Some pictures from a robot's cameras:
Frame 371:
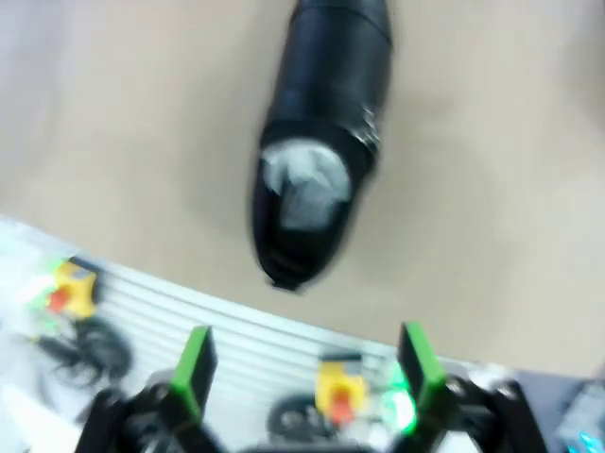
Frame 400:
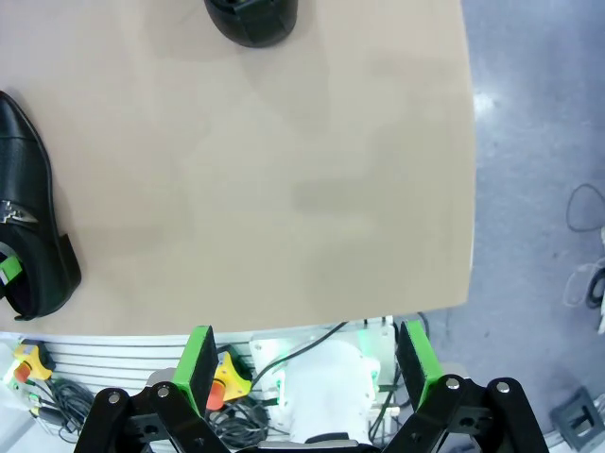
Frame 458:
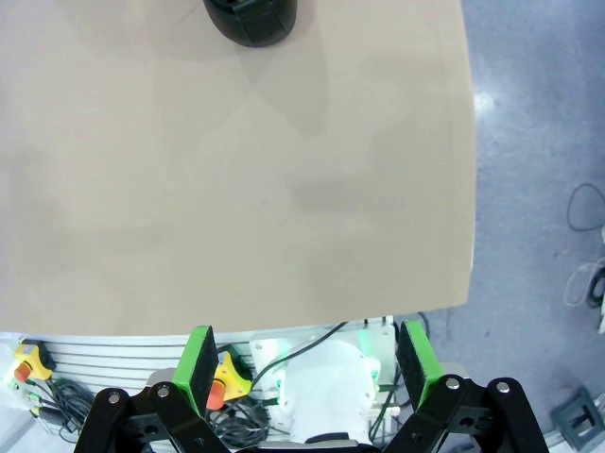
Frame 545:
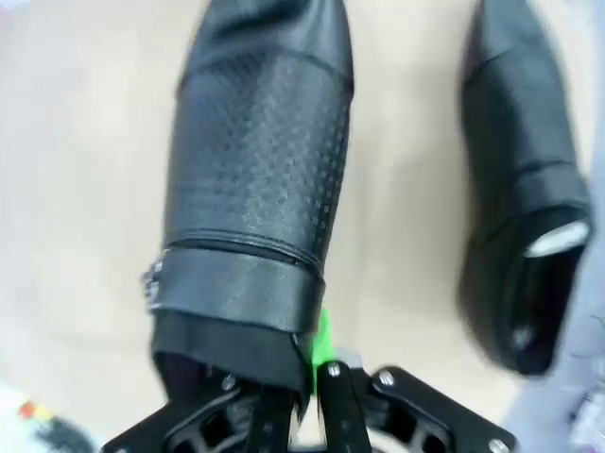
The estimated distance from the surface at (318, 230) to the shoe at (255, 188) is 2.8 cm.
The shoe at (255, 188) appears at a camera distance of 12.0 cm.
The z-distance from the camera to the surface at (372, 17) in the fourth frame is 20.1 cm.
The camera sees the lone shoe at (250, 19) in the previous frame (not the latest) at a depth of 19.4 cm.
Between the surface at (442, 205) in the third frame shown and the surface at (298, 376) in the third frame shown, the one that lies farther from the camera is the surface at (298, 376) in the third frame shown.
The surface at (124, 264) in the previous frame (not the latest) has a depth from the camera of 35.6 cm.
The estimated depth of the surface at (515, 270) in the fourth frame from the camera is 16.2 cm.
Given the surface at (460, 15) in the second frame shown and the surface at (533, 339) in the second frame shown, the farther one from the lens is the surface at (533, 339) in the second frame shown.
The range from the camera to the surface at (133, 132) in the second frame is 30.2 cm.
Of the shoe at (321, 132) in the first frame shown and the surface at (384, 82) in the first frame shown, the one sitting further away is the surface at (384, 82) in the first frame shown.
